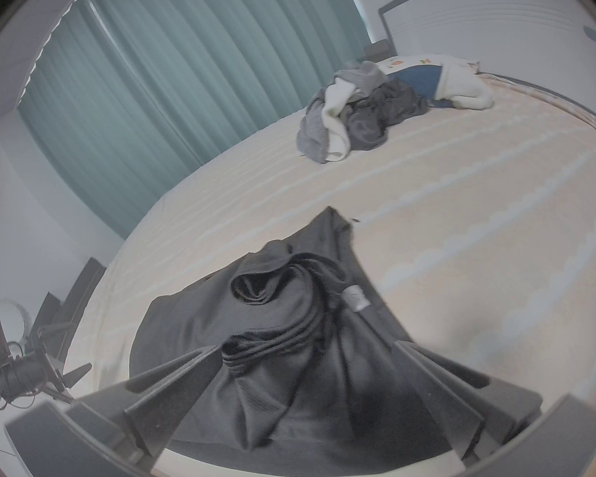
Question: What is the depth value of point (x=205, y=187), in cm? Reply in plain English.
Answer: The image puts point (x=205, y=187) at a depth of 64.8 centimeters.

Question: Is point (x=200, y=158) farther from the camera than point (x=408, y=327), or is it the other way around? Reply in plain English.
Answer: Depth comparison of point (x=200, y=158) and point (x=408, y=327): the farther is point (x=200, y=158).

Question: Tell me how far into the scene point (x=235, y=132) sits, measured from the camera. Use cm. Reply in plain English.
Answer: The estimated depth of point (x=235, y=132) from the camera is 141.9 centimeters.

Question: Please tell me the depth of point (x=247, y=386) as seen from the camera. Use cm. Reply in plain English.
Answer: Point (x=247, y=386) sits 10.2 centimeters from the camera.

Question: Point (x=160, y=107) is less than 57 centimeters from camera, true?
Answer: Nope

